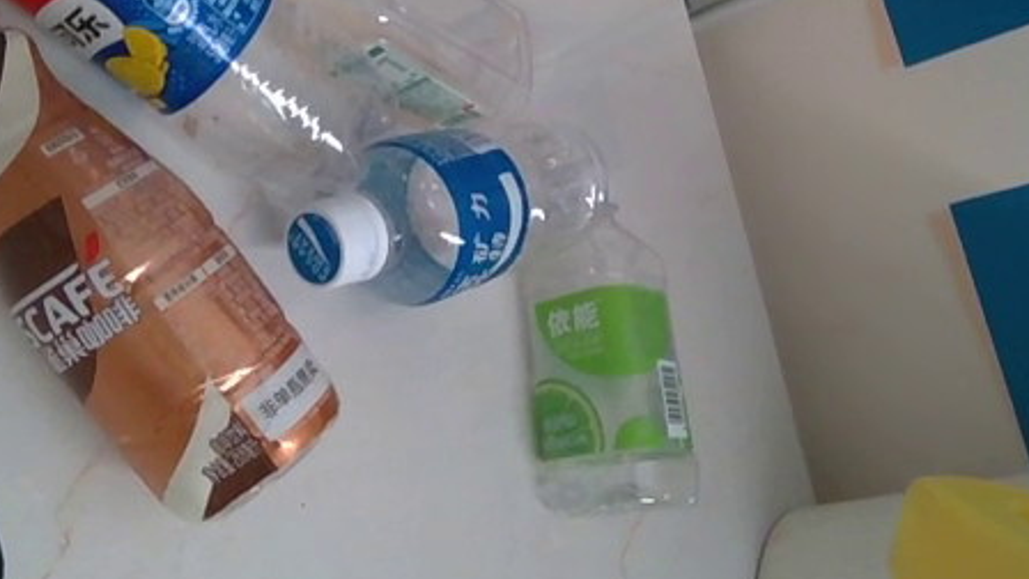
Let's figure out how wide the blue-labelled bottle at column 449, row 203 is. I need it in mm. 60
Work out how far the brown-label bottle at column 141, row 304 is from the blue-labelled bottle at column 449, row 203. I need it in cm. 12.5
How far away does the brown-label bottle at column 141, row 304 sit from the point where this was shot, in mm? 223
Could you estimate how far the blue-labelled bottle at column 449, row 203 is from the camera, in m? 0.317
